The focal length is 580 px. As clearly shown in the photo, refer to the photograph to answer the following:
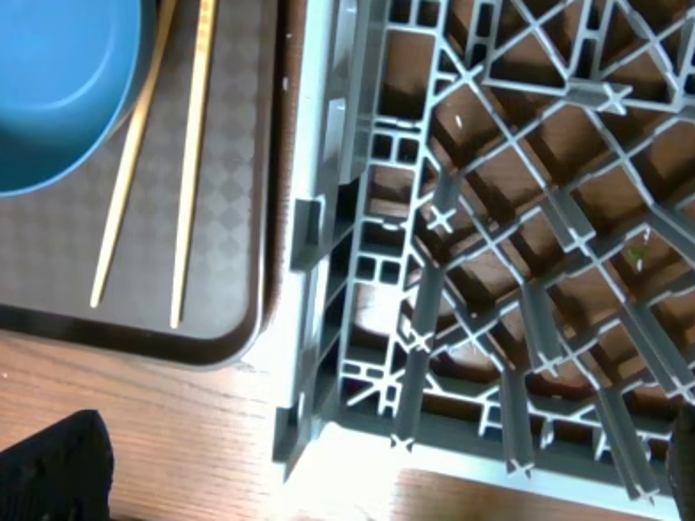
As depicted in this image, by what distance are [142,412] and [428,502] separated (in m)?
0.20

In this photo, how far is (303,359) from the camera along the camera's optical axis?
26.0 centimetres

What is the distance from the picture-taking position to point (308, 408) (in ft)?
0.94

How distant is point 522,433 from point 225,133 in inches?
8.78

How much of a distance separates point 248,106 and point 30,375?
0.837 feet

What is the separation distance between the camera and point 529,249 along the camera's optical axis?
0.31 metres

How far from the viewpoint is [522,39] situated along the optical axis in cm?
27.1

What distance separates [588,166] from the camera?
0.948 feet

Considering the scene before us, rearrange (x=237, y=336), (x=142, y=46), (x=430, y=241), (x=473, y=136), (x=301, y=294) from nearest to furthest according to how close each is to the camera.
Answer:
(x=301, y=294)
(x=142, y=46)
(x=473, y=136)
(x=430, y=241)
(x=237, y=336)

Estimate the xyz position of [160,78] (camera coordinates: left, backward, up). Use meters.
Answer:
(0.104, -0.323, 0.102)

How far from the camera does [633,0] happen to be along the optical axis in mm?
255

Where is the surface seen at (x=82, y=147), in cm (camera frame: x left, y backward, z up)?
(13.8, -30.4, 5.9)

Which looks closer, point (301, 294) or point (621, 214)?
point (301, 294)

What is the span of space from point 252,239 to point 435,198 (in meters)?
0.13

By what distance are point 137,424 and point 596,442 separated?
30.2cm

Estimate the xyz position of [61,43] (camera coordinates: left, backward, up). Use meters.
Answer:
(0.160, -0.325, 0.122)

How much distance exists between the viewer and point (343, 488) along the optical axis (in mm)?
391

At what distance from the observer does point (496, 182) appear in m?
0.30

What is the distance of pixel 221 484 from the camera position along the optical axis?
0.41 m

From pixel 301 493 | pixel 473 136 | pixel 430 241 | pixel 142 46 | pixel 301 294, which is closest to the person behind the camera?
pixel 301 294

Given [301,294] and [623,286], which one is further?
[623,286]

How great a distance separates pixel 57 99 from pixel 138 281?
0.12 m

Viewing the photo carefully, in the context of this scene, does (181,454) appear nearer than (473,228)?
No
